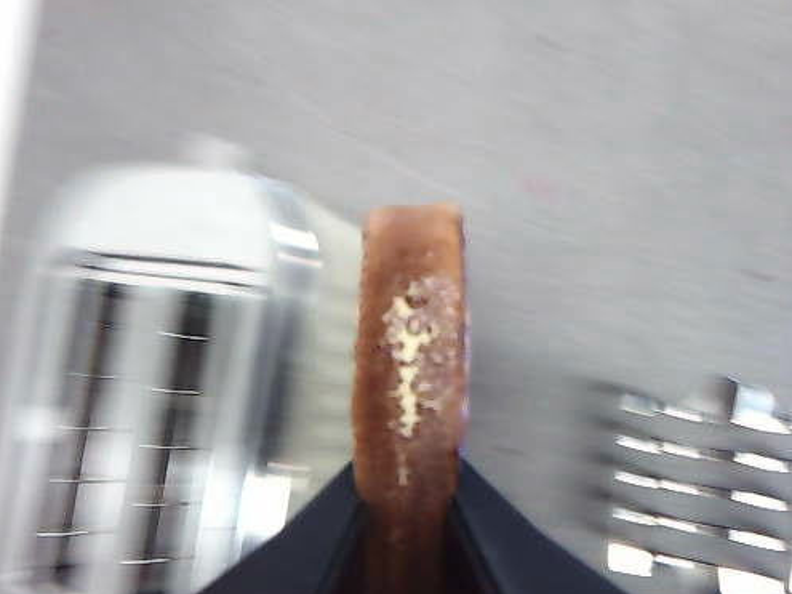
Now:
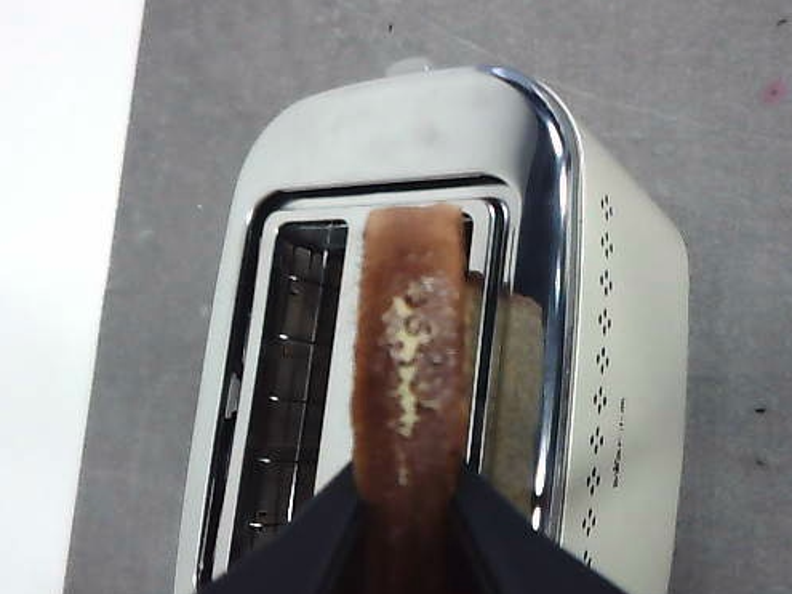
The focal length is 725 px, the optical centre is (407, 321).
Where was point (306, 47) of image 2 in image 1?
[164, 82]
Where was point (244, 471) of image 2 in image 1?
[37, 489]
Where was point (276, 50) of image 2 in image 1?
[137, 80]
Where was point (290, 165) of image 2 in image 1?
[90, 226]
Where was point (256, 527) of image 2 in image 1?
[42, 537]
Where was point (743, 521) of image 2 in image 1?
hidden
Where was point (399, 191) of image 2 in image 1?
[172, 263]
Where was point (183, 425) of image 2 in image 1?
hidden
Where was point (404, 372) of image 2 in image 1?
moved
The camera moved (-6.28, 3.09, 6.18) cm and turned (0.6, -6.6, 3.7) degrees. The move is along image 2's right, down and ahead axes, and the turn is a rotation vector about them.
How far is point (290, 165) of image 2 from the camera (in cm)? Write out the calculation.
Same point in image 1: (90, 226)
Lens distortion: small
Corrected for the turn = (90, 226) rotated by (-0.6, 6.6, -3.7) degrees = (180, 255)
Disparity in x = 180 − 290 = -110 px
Pixels from centre = 180 − 407 = -227 px
Depth = (focal length × move right − pixels from centre × move ahead) ÷ disparity = (725 × (-6.28) − (-227) × 6.18) ÷ (-110) = (-4553 − (-1402.86)) ÷ (-110) = -3150.14 ÷ (-110) = 28.6 cm
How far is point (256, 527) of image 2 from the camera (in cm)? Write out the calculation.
Same point in image 1: (42, 537)
Lens distortion: small
Corrected for the turn = (42, 537) rotated by (-0.6, 6.6, -3.7) degrees = (154, 554)
Disparity in x = 154 − 256 = -102 px
Pixels from centre = 154 − 407 = -253 px
Depth = (focal length × move right − pixels from centre × move ahead) ÷ disparity = (725 × (-6.28) − (-253) × 6.18) ÷ (-102) = (-4553 − (-1563.54)) ÷ (-102) = -2989.46 ÷ (-102) = 29.3 cm
